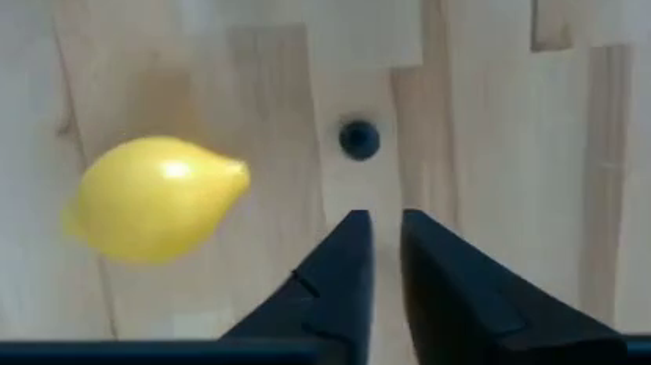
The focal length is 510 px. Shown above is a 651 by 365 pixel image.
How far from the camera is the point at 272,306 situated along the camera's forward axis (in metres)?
0.068

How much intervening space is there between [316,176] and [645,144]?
0.142 metres

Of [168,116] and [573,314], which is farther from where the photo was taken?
[168,116]

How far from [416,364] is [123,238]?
144mm

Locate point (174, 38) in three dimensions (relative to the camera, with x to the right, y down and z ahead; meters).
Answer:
(-0.054, -0.052, 0.184)

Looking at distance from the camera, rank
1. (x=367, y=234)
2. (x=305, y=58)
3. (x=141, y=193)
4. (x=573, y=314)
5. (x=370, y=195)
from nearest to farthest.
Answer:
(x=573, y=314)
(x=367, y=234)
(x=141, y=193)
(x=305, y=58)
(x=370, y=195)

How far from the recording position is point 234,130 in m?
0.197

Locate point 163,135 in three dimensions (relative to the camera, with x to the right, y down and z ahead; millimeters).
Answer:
(-61, -18, 196)

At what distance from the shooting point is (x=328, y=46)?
0.189 metres

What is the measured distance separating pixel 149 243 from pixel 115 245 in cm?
1.2

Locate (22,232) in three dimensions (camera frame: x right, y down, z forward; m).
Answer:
(-0.117, 0.019, 0.204)

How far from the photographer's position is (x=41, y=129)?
191 millimetres

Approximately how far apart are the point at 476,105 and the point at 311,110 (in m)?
0.066

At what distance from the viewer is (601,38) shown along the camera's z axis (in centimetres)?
19.6

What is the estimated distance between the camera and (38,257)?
0.683 ft

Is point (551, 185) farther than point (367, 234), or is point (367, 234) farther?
point (551, 185)

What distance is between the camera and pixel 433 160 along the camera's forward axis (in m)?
0.207

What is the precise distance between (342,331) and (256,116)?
14.4 centimetres

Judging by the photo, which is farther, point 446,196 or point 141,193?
point 446,196

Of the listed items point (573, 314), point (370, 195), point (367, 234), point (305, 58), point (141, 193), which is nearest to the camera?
point (573, 314)

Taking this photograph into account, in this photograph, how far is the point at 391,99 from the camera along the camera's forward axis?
0.649ft

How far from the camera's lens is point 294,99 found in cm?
19.5

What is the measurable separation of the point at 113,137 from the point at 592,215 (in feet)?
0.661
